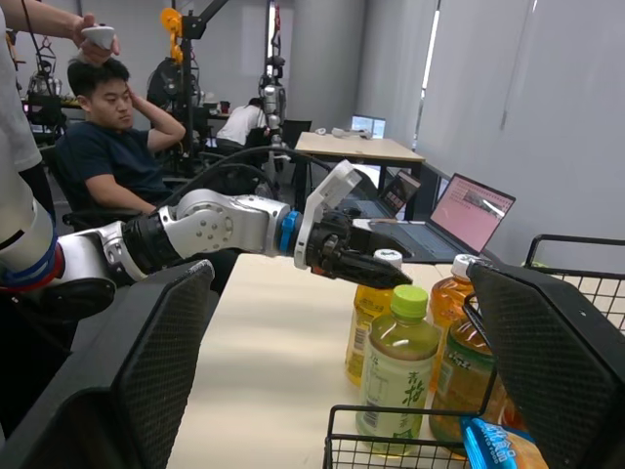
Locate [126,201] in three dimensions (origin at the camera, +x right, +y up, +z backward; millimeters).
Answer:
(-599, 108, -1219)

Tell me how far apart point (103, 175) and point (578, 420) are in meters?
1.334

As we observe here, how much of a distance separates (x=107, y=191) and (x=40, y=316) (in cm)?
92.6

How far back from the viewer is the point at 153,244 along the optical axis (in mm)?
365

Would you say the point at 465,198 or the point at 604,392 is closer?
the point at 604,392

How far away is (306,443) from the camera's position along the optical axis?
359 millimetres

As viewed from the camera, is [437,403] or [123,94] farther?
[123,94]

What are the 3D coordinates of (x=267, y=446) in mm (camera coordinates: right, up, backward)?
(-43, -196, -353)

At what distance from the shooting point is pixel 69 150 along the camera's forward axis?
3.752 ft

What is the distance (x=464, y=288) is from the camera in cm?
39.2

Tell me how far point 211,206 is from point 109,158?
1.049 metres

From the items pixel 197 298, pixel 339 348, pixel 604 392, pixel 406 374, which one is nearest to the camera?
pixel 604 392

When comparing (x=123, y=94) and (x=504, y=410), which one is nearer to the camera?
(x=504, y=410)

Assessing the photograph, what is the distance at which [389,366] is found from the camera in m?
0.321

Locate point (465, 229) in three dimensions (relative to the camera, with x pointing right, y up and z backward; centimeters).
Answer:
(45.6, 2.0, -114.6)

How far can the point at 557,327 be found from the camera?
0.068 metres

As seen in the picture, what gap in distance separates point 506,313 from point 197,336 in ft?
0.233

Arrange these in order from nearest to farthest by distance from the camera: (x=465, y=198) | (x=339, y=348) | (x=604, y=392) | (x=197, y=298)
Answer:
(x=604, y=392) < (x=197, y=298) < (x=339, y=348) < (x=465, y=198)

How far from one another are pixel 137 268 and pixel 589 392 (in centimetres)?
37.8

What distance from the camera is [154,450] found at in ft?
0.218

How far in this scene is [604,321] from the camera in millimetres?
66

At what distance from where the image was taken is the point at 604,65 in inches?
35.01

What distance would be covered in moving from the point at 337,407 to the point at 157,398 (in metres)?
0.255
